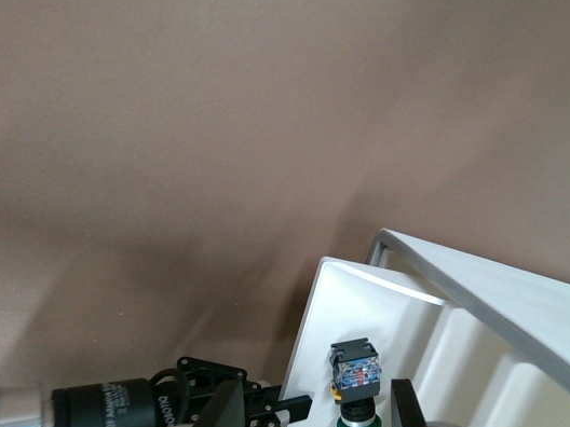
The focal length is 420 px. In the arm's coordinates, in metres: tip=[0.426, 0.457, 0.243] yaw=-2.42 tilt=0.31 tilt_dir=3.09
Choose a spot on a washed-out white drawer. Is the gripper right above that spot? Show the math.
Washed-out white drawer: at (470, 342)
Going straight down, the gripper lands at: (270, 227)
Offset right in the picture: about 0.124 m
Offset up in the picture: about -0.049 m
Picture right, in the arm's axes = (cos(yaw), sin(yaw)) = (cos(-2.42), sin(-2.42)) = (-0.751, -0.661)
Picture up, in the arm's axes = (-sin(yaw), cos(yaw)) = (0.661, -0.751)
Move = offset right * picture right + offset up * picture up = 0.124 * (-0.751, -0.661) + (-0.049) * (0.661, -0.751) = (-0.126, -0.045) m
Target = tip + move = (0.426, 0.457) + (-0.126, -0.045) = (0.300, 0.412) m
Distance to move = sqrt((-0.126)^2 + (-0.045)^2) = 0.134 m
Lined up (within 0.02 m)? 0.134 >= 0.02, so no
